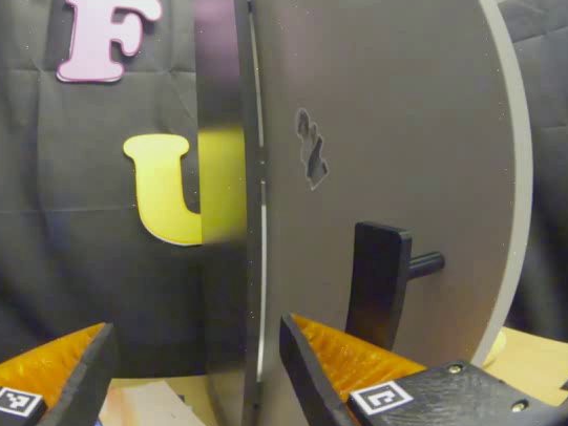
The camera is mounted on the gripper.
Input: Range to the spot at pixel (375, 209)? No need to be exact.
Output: 9 in
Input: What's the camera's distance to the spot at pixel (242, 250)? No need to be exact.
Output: 15 in
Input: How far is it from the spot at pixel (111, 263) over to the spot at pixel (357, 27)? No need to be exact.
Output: 33 in
